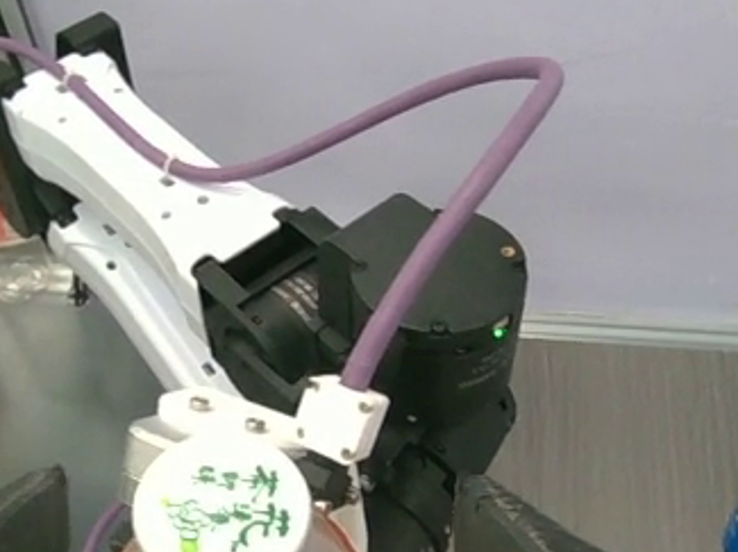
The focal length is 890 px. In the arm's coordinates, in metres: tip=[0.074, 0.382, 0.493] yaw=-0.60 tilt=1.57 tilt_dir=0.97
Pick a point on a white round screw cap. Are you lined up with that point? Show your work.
White round screw cap: at (221, 512)
Where the gripper would land, going straight down: (256, 490)
Error right in the image ≈ -0.005 m
Error up in the image ≈ -0.007 m
Image right, in the arm's axes = (cos(yaw), sin(yaw)) = (cos(-0.60), sin(-0.60)) = (0.825, -0.565)
Image up, in the arm's axes = (-sin(yaw), cos(yaw)) = (0.565, 0.825)
Move = error right × image right + error up × image up = -0.005 × (0.825, -0.565) + (-0.007) × (0.565, 0.825) = (-0.008, -0.003) m
Goal = tip + move = (0.074, 0.382) + (-0.008, -0.003) = (0.066, 0.379) m
Distance to move = √((-0.008)² + (-0.003)²) = 0.009 m
Lined up (within 0.02 m)? 0.009 < 0.02, so yes
